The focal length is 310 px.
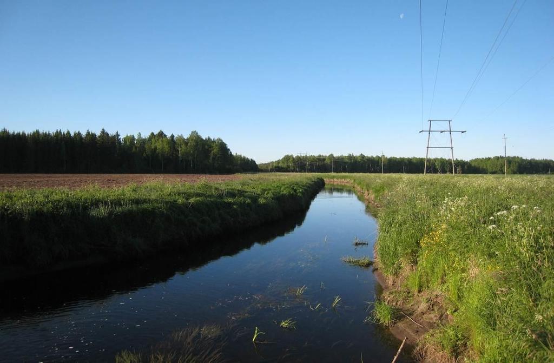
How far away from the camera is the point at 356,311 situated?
8.52 m

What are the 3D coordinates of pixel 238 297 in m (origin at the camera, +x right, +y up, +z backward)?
(-1.14, -3.47, -9.41)

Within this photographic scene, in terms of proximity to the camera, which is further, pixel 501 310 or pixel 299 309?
pixel 299 309

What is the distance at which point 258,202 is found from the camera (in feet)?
76.4

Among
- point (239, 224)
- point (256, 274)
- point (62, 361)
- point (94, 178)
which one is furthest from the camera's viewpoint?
point (94, 178)

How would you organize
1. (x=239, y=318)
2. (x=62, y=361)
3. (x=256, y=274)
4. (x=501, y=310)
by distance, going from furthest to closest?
1. (x=256, y=274)
2. (x=239, y=318)
3. (x=62, y=361)
4. (x=501, y=310)

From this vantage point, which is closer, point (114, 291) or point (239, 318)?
point (239, 318)

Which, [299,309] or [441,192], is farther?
[441,192]

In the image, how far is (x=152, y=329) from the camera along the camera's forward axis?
728 cm

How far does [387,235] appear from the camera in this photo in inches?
425

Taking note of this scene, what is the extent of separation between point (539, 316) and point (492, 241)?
2.32m

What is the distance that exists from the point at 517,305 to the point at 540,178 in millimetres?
26757

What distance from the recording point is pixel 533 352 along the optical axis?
12.4 feet

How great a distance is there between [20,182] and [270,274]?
27536mm

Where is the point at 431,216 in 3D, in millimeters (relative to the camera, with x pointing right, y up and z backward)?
(4505, -1026, -9141)

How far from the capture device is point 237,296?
9453 mm

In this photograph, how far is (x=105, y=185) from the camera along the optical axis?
26.4 meters

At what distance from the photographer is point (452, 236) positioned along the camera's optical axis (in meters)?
7.04

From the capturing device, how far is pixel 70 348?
6.39m

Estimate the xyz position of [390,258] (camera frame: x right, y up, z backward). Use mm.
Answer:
(3597, -2426, -9898)

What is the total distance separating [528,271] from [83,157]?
8663 cm

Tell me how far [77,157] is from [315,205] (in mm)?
65390

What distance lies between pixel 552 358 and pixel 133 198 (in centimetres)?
1552
